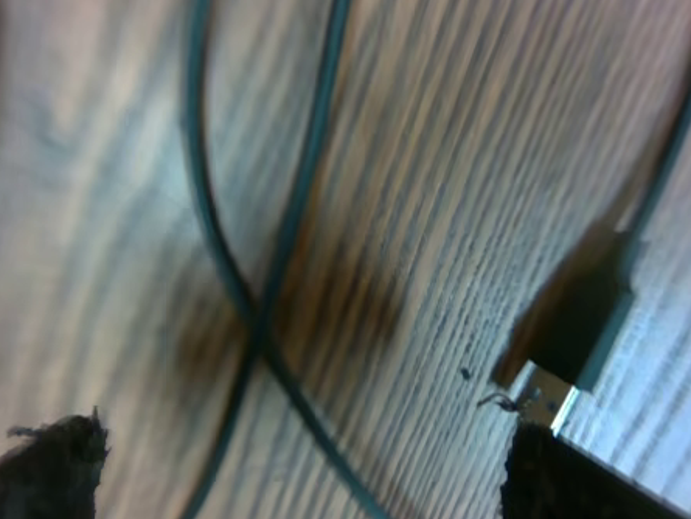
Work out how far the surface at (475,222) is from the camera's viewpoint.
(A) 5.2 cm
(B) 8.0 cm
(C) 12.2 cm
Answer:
(C)
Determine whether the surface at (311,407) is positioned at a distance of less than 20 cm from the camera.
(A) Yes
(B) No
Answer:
(A)
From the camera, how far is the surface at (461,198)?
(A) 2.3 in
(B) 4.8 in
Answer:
(B)
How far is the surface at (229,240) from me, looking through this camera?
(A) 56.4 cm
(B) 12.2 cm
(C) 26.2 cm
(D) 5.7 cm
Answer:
(B)
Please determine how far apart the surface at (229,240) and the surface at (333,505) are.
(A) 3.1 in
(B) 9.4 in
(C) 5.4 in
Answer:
(A)
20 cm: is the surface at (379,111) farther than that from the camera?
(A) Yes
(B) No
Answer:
(B)
